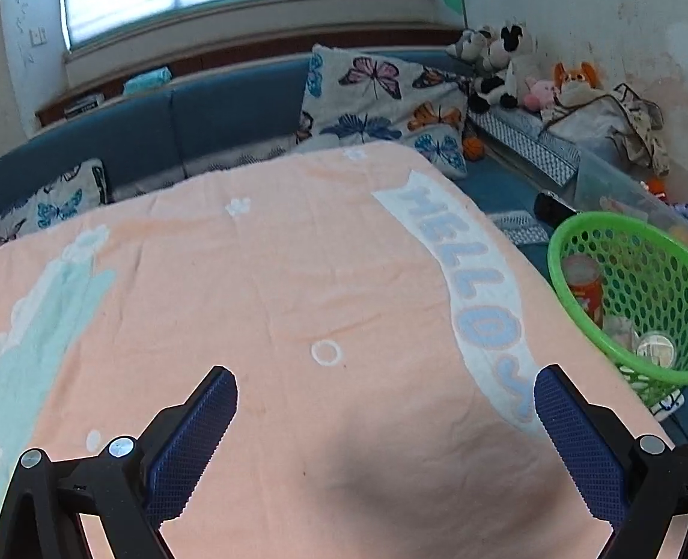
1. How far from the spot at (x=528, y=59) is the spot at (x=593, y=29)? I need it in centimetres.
28.5 cm
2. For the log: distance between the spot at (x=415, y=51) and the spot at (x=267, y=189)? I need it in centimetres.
Straight line: 108.9 cm.
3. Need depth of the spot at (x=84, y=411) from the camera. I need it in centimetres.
The spot at (x=84, y=411) sits about 26.3 cm away.
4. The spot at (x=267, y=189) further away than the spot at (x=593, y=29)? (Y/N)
N
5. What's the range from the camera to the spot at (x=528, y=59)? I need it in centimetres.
Approximately 102.3 cm.
